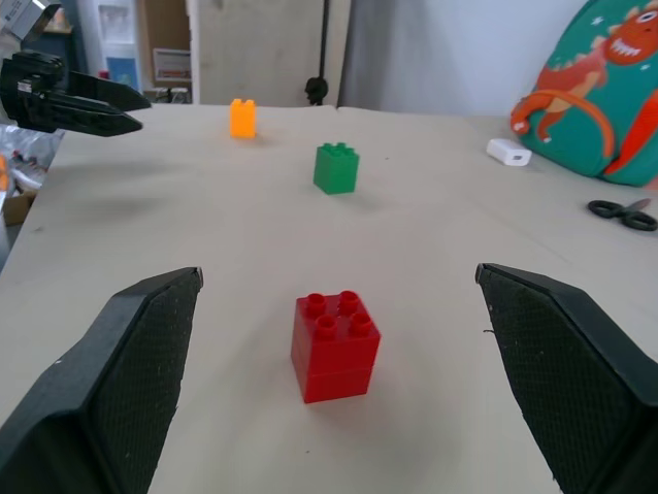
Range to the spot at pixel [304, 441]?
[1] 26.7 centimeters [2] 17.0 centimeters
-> [2]
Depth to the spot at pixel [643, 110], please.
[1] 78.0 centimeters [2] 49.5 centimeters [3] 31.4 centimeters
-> [2]
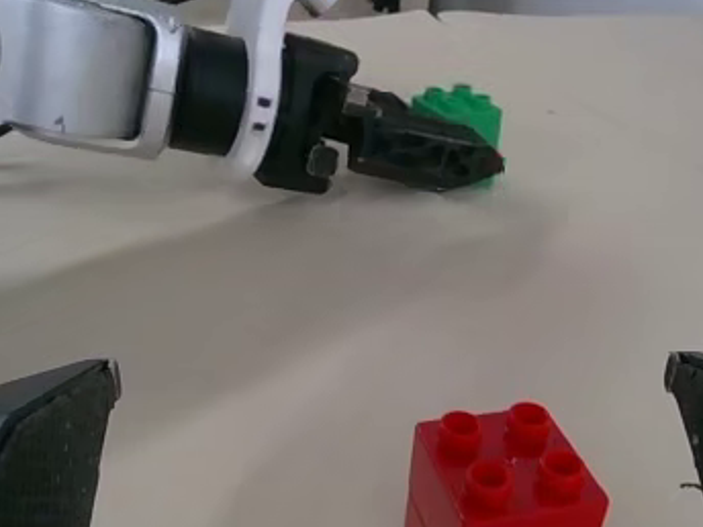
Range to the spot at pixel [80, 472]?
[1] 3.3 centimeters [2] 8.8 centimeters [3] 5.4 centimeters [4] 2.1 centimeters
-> [2]
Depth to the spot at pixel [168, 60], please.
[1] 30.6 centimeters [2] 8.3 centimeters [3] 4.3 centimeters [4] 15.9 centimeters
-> [1]
